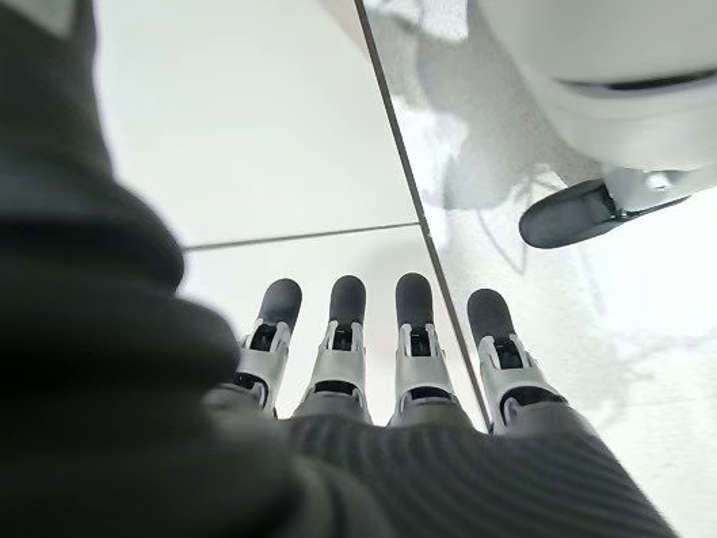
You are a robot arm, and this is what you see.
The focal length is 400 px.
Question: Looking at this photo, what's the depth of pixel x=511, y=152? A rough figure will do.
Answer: 0.53 m

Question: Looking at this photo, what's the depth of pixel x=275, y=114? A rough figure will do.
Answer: 0.33 m

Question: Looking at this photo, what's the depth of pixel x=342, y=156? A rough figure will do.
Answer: 0.40 m

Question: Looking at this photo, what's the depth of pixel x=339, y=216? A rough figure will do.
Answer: 0.37 m

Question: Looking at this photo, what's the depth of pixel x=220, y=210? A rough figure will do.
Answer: 0.25 m

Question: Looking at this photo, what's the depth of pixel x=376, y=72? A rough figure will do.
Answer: 0.52 m

